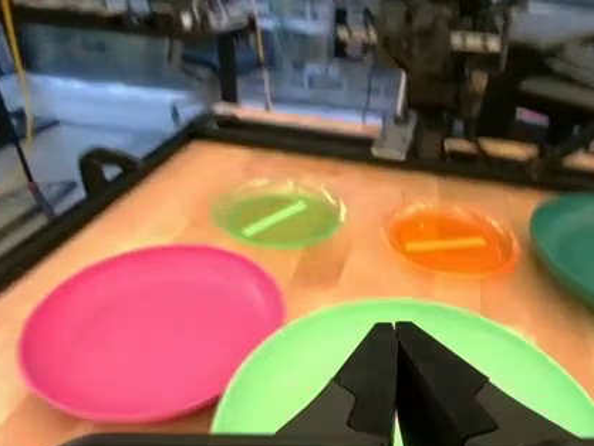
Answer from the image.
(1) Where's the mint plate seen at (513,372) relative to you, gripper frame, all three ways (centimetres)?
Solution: 12 cm right, 15 cm down and 21 cm forward in the gripper frame.
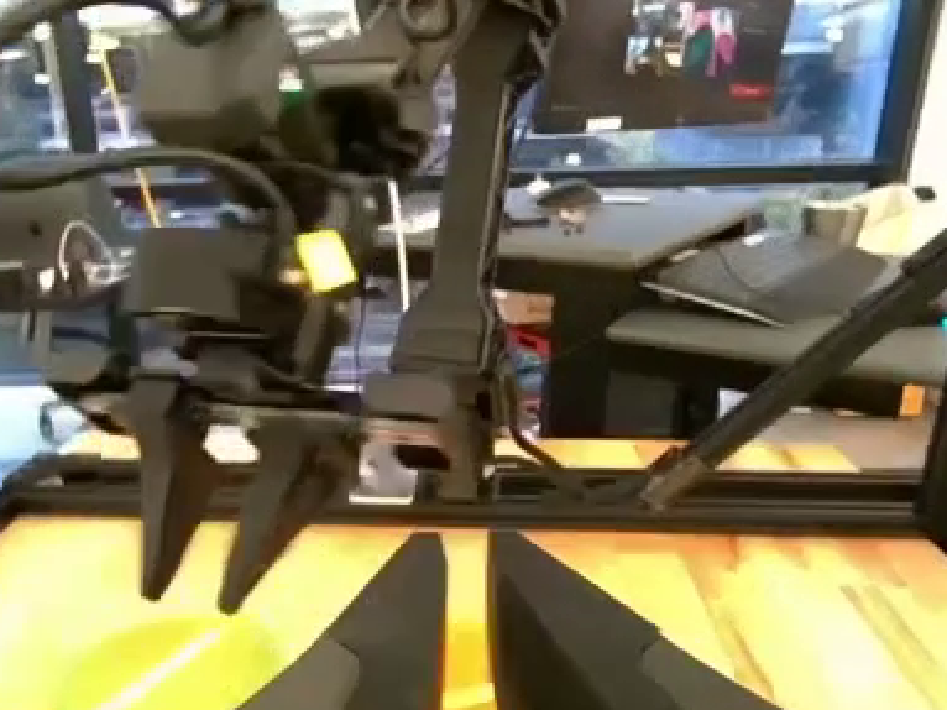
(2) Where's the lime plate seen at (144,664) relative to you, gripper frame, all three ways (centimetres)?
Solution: 16 cm left, 25 cm down and 31 cm forward in the gripper frame.
